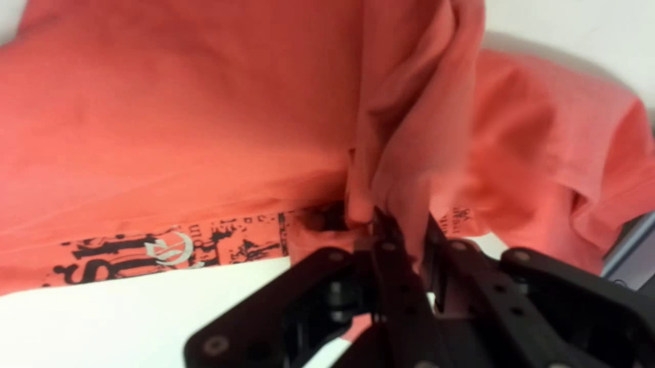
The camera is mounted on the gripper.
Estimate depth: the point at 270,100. 17cm
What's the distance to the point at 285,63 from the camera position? 16cm
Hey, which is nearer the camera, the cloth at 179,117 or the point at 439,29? The point at 439,29
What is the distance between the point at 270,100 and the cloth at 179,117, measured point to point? 4cm
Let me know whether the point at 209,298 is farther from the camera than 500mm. Nope
